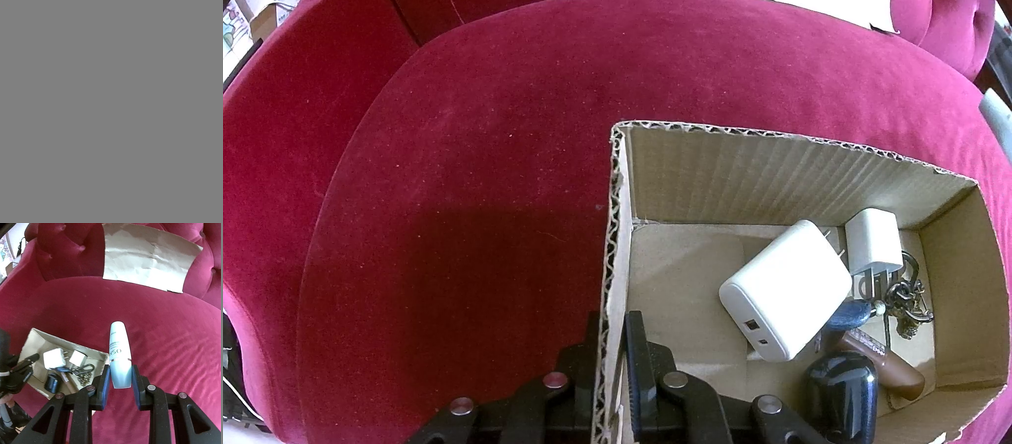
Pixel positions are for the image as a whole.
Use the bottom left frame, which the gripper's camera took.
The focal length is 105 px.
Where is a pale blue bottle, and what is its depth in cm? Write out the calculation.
Location: (120, 359)
Opposite edges: (109, 355), (131, 354)
Span in pixels = √((131 − 109)² + (355 − 354)²) = 22 px
Physical span ≈ 2.6 cm
Distance from the camera = focal length × physical span / span in pixels = 105 × 2.6 / 22 = 12.4 cm
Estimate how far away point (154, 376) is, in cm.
21.8
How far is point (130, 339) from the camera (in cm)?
25.2
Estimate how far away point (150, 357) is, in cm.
23.5
